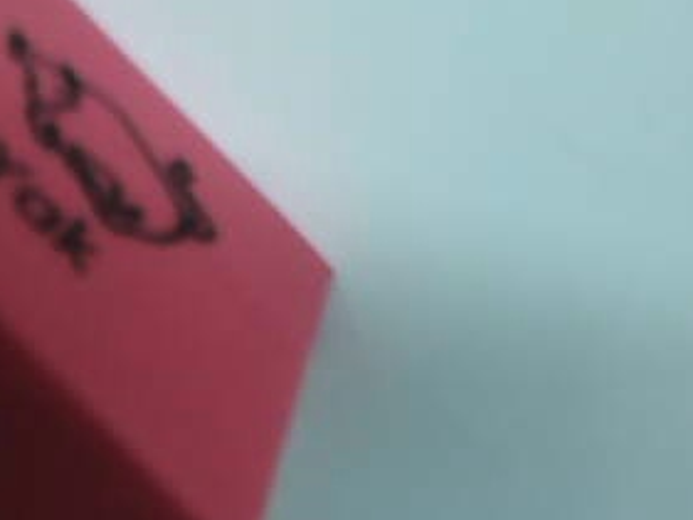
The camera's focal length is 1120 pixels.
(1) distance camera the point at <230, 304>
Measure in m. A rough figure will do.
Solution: Roughly 0.09 m
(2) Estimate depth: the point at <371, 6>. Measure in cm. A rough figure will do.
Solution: Roughly 10 cm
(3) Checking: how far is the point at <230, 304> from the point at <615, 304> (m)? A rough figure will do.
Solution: Roughly 0.04 m
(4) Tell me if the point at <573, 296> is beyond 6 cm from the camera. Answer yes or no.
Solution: Yes
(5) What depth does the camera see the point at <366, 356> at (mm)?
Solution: Roughly 117 mm
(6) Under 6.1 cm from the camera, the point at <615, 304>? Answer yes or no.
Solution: No
